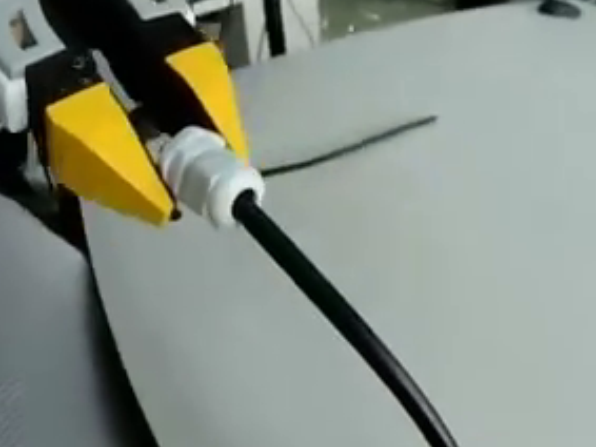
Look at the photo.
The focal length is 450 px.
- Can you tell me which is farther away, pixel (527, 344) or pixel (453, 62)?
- Pixel (453, 62)
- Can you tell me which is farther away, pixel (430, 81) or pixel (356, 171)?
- Pixel (430, 81)
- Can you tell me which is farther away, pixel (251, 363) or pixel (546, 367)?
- Pixel (251, 363)
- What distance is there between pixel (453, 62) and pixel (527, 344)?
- 47.0 centimeters
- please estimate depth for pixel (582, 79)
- 49.7 centimeters
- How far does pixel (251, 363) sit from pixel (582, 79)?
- 55.2 centimeters
